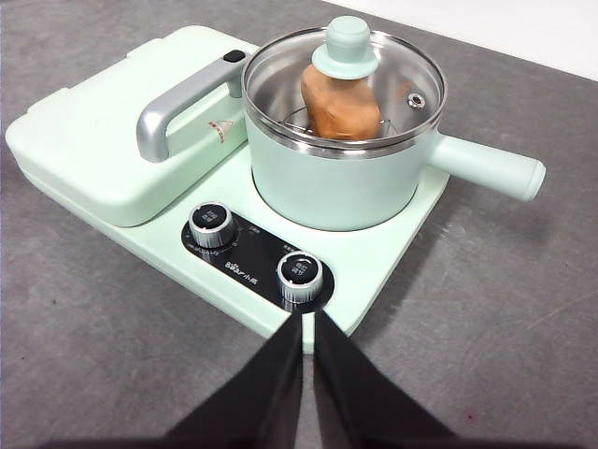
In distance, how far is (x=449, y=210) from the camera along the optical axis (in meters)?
0.442

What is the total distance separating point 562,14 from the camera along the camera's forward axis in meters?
0.584

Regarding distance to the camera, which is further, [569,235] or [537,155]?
[537,155]

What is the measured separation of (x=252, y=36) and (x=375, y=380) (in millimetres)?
681

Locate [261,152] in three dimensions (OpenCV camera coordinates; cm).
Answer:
(-3.5, -5.4, 32.6)

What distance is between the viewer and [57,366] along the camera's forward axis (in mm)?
330

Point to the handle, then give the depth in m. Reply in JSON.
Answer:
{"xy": [486, 166], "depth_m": 0.315}

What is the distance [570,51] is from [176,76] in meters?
0.550

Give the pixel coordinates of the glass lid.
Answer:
(347, 52)

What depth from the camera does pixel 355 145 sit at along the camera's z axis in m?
0.282

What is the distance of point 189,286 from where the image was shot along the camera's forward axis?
33.5cm

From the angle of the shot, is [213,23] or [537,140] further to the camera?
[213,23]

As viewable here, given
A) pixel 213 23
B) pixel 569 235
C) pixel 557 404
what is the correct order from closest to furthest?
pixel 557 404 → pixel 569 235 → pixel 213 23

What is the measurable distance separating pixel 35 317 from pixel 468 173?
373 mm

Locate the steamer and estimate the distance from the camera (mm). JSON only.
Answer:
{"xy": [327, 182], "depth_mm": 306}

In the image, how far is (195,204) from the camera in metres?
0.364

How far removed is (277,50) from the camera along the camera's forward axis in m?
0.352

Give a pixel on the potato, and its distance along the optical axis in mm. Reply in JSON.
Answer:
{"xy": [340, 104], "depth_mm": 327}

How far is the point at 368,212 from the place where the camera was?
338mm

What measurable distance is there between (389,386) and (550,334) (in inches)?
13.31

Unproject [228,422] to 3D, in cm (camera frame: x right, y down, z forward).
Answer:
(-1.3, 3.3, 7.0)
